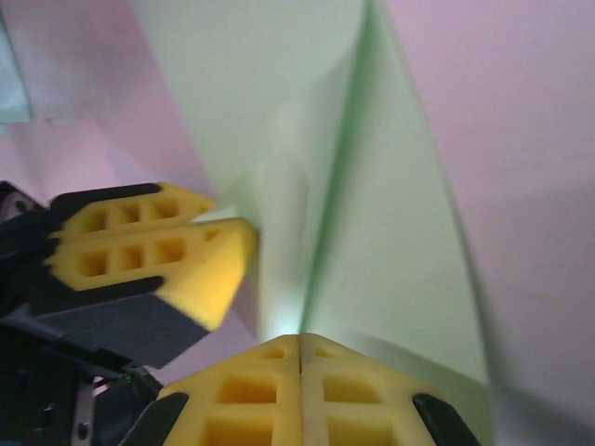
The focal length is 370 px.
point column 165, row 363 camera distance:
5 inches.
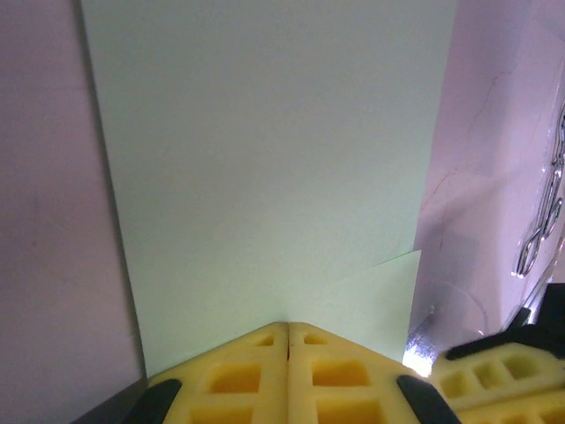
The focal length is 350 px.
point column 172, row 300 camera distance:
3 inches.
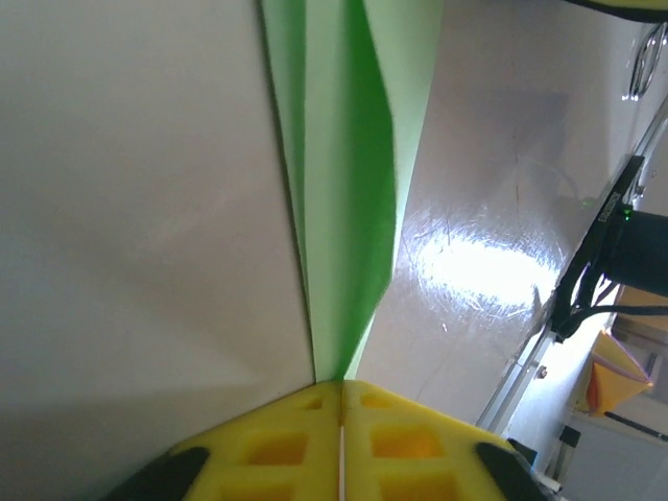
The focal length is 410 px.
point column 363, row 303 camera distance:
3 inches.
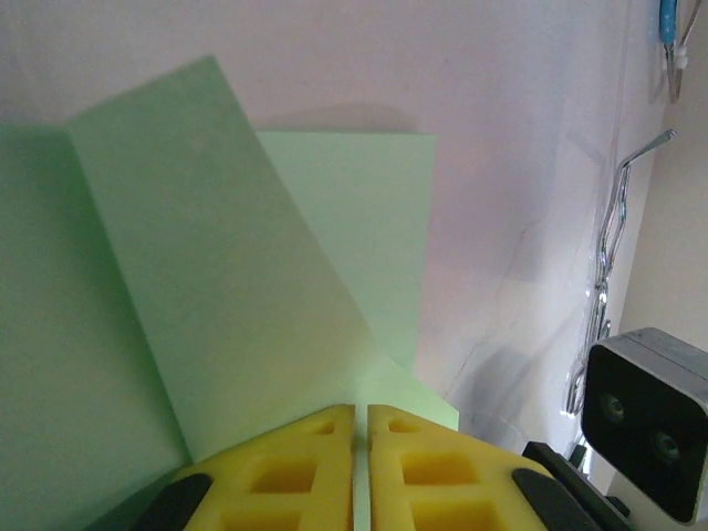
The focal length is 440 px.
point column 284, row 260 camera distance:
3 inches.
